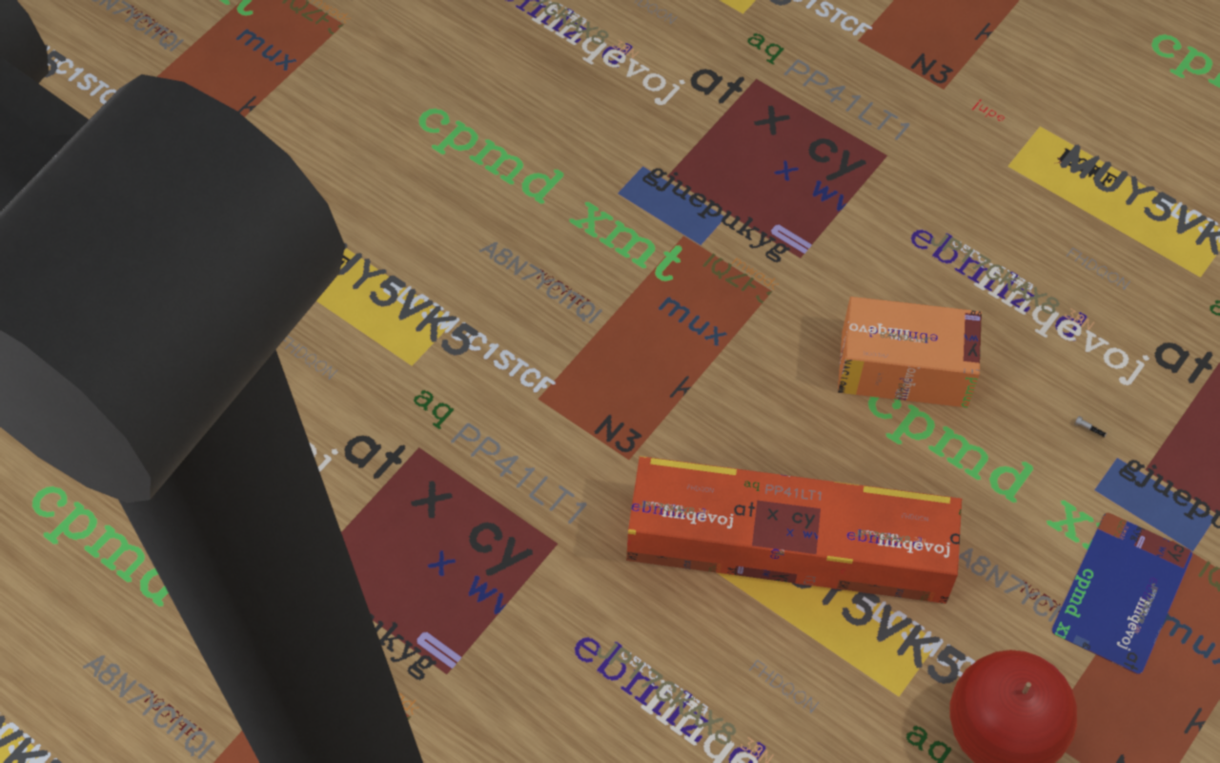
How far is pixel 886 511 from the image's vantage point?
1099mm

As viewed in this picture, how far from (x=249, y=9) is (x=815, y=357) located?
1.484 ft

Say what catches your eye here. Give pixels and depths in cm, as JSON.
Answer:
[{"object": "box", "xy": [910, 352], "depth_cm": 115.1}]

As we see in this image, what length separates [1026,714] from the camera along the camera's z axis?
1.02 m

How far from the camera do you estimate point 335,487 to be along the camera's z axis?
1.15m

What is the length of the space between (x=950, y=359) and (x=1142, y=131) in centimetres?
25.1

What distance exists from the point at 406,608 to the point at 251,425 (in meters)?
0.66

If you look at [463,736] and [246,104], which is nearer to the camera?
[463,736]

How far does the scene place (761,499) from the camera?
1.10 m

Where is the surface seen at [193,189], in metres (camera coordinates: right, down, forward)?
(-0.087, -0.040, 0.413)

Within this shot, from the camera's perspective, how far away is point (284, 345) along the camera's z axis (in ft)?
3.91

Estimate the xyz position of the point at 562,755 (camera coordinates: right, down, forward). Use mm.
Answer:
(-25, 201, 1066)

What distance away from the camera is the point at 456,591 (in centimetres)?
111.3

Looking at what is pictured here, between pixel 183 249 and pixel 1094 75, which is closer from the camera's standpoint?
pixel 183 249

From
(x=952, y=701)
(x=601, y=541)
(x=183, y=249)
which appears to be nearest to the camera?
(x=183, y=249)

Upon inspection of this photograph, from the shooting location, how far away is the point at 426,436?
1163 mm

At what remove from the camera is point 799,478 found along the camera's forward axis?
110.9cm

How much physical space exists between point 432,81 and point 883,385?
364 millimetres
